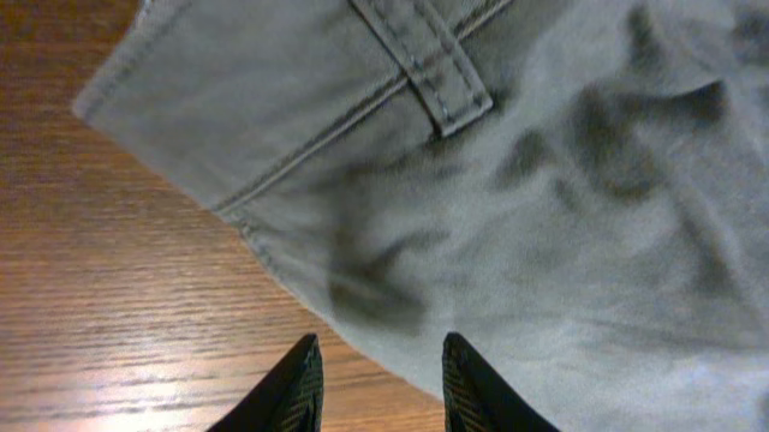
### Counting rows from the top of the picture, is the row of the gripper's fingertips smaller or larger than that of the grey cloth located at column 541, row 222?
larger

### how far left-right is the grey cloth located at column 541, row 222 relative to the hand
right by 5.4 centimeters

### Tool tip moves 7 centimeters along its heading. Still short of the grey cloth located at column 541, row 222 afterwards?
no

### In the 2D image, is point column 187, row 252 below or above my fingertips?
above

